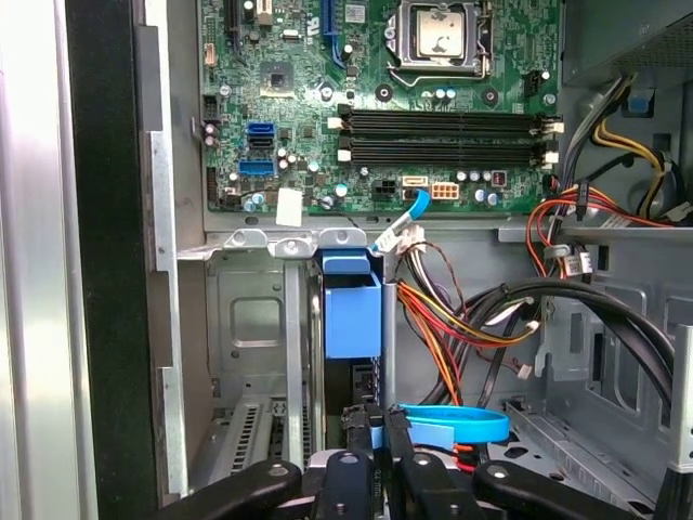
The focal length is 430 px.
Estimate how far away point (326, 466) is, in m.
0.109
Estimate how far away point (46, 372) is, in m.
0.131
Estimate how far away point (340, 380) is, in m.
0.165
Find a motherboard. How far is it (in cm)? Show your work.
Location: (357, 103)
Edges: (201, 107), (556, 107)
Apparent size = 556 − 201 = 355 px
True size ≈ 24.6 cm
Distance from the camera = focal length × true size ÷ apparent size = 430 × 24.6 ÷ 355 = 29.8 cm
